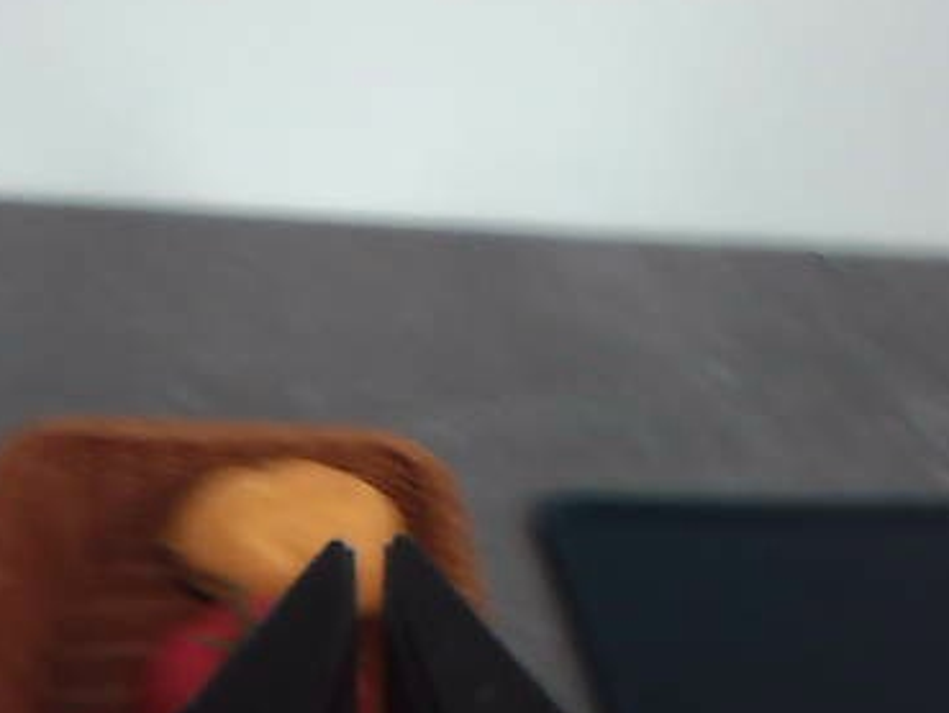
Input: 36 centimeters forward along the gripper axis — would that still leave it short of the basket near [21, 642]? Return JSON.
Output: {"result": false}
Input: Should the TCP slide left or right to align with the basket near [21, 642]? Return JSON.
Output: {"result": "left"}
